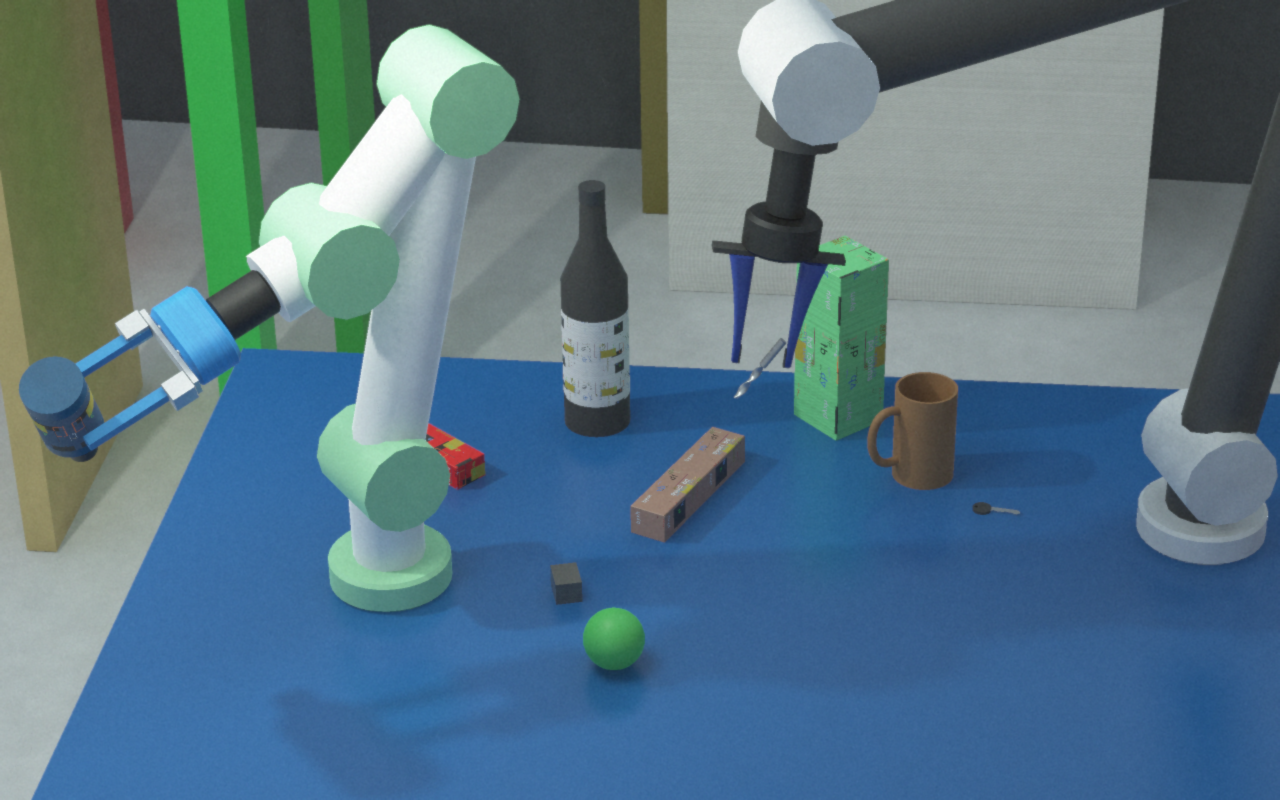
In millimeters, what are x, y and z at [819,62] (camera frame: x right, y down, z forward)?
(164, -309, 2487)

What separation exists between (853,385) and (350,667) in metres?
0.692

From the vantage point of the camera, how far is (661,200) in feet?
17.442

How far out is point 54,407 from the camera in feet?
8.186

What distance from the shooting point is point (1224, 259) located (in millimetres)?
5146

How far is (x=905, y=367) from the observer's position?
481.5 centimetres

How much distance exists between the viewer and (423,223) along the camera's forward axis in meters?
2.653

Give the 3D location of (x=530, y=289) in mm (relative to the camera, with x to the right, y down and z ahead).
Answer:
(-205, -206, 5080)

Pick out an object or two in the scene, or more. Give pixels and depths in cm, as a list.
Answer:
- ball (613, 638): 269.0 cm
- box (844, 343): 303.4 cm

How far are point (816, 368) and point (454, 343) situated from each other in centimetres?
190.8

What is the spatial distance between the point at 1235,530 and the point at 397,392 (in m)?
0.894

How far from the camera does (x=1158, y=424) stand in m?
2.884

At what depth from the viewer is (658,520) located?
2911 mm

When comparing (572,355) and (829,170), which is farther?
(829,170)

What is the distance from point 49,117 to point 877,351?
1682mm

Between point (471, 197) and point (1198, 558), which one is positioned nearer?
point (1198, 558)

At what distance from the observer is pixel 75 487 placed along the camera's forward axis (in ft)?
14.515

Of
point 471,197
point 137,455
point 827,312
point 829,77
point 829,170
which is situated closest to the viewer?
point 829,77
